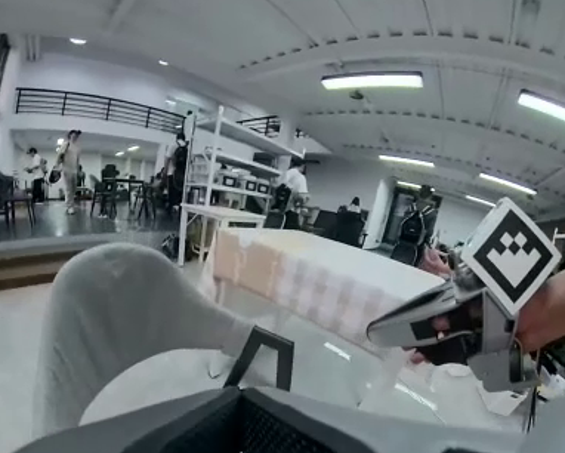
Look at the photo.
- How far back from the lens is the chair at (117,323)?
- ~0.338m
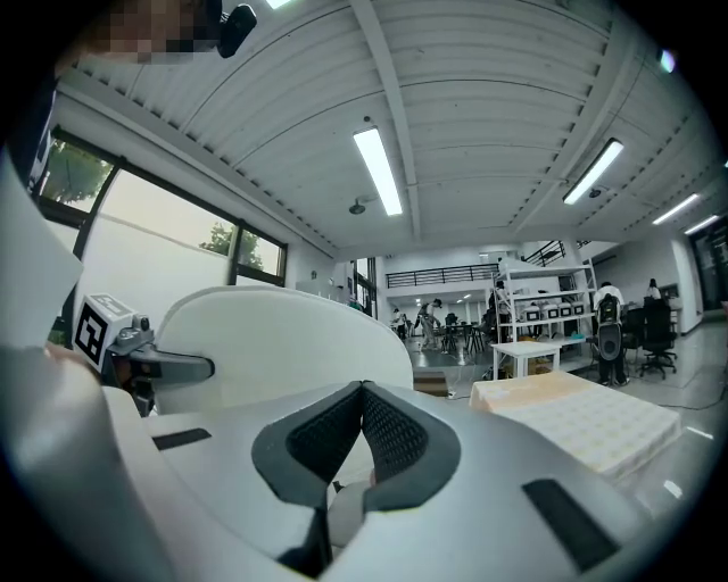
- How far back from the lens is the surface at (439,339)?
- ~4.269m
